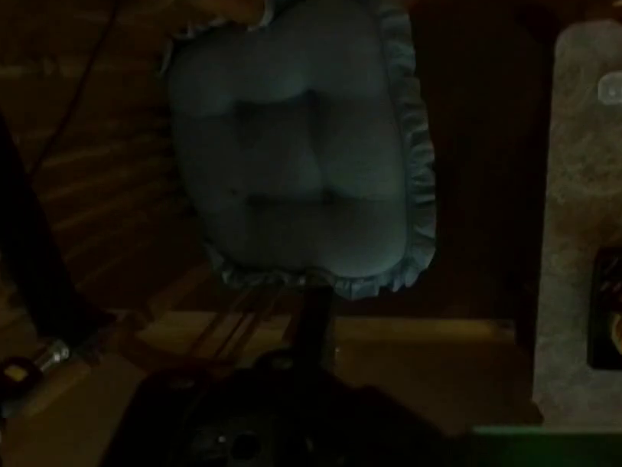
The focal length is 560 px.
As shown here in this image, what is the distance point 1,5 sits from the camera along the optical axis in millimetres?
678

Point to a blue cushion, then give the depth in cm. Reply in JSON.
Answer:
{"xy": [303, 137], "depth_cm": 86.2}

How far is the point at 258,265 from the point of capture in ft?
3.16

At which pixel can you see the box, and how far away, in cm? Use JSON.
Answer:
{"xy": [596, 336], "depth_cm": 70.6}

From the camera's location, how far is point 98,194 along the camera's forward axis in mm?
888

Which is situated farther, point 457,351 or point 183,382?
point 457,351

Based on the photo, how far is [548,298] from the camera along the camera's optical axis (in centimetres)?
72.7

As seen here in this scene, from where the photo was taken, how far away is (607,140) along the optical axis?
2.083 ft

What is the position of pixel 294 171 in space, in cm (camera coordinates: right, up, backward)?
(-2.5, 9.8, -88.9)

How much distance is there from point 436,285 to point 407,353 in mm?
188

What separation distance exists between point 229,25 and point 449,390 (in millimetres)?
853

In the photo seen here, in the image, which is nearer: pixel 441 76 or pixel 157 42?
pixel 157 42

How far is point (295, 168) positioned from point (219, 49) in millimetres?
204

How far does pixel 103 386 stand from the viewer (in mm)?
816

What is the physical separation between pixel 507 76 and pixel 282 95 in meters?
0.58

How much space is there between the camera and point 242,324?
90.9cm

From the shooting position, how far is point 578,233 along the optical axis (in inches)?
26.99

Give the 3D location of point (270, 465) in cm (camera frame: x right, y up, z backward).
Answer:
(-0.8, -4.8, -11.8)

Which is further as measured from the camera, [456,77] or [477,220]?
[477,220]
